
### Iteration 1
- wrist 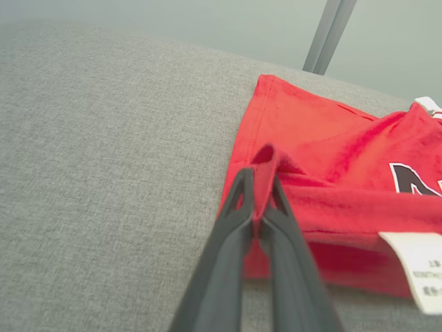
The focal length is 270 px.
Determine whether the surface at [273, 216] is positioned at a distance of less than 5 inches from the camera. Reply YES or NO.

YES


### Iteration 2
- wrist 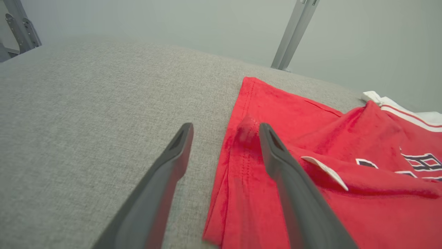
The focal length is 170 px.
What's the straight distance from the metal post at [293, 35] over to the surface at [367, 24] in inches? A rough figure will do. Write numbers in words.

ten inches

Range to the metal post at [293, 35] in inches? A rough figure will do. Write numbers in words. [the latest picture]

twenty-four inches

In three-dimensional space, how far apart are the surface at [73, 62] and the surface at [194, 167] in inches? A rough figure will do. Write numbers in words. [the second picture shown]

nine inches

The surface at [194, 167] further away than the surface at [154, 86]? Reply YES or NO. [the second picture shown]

NO

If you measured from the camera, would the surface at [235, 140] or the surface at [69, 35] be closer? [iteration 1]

the surface at [235, 140]

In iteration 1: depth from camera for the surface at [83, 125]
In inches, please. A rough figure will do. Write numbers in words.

nine inches

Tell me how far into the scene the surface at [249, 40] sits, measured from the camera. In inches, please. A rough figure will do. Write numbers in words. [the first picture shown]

twenty-seven inches

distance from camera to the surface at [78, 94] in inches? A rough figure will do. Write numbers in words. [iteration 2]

seven inches

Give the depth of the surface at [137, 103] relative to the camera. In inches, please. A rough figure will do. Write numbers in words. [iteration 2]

seven inches

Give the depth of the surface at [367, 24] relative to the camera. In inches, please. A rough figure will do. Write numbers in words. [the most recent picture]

twenty-two inches

